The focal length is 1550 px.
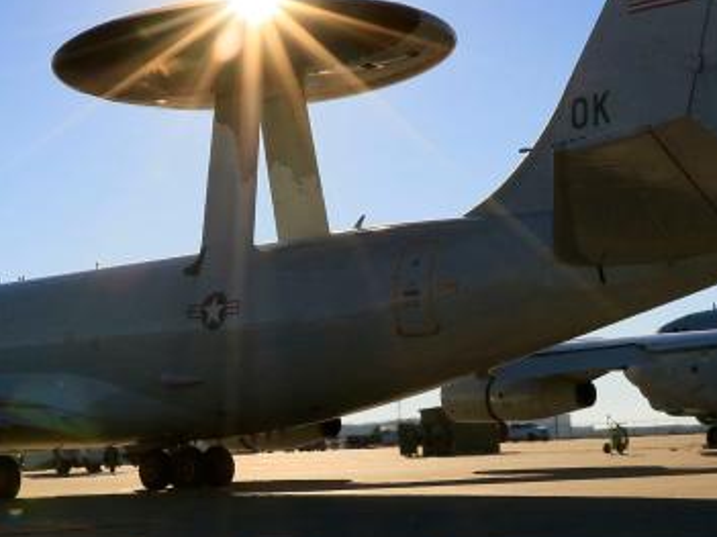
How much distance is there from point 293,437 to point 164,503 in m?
7.92

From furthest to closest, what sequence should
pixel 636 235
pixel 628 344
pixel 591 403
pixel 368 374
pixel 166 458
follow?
1. pixel 628 344
2. pixel 591 403
3. pixel 166 458
4. pixel 368 374
5. pixel 636 235

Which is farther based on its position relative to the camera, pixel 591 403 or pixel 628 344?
pixel 628 344

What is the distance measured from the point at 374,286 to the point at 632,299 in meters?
3.64

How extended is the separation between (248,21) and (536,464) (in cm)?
1649

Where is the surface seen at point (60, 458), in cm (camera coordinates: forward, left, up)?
(4712, 921, -589)

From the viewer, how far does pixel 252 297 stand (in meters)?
20.9

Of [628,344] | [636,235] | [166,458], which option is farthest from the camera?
[628,344]

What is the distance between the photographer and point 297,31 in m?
24.4

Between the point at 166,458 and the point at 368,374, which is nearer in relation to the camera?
the point at 368,374

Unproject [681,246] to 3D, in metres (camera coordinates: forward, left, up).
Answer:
(16.00, -3.19, 0.22)

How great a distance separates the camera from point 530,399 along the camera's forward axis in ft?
131

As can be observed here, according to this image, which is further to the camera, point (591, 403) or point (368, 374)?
point (591, 403)

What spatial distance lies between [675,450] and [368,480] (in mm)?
25226

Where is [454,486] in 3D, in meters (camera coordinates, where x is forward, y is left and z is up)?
(22.79, -1.38, -3.19)

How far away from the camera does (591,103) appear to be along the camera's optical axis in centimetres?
1748

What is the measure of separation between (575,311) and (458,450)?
40869mm

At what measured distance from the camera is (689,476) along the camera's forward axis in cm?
2329

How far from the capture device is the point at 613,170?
14875 mm

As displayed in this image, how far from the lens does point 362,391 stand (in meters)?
20.2

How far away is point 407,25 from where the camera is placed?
2447 centimetres

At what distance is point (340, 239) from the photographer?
66.4ft

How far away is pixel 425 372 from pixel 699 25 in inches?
212
